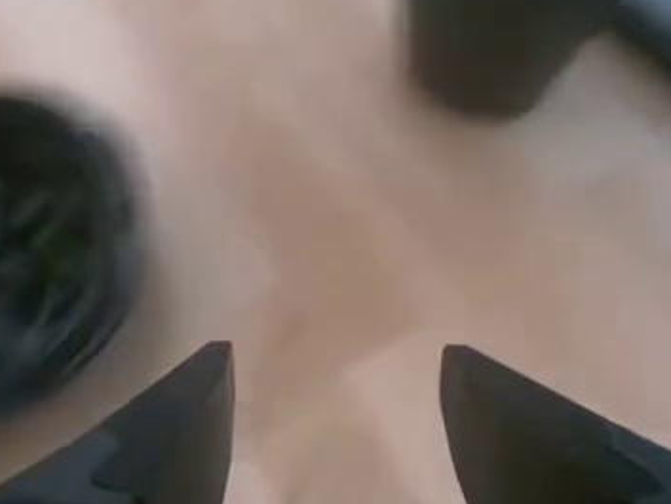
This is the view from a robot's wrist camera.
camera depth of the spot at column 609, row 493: 62 millimetres.
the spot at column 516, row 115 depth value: 354 millimetres.
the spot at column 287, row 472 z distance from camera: 233 millimetres.
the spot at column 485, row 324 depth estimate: 278 millimetres.
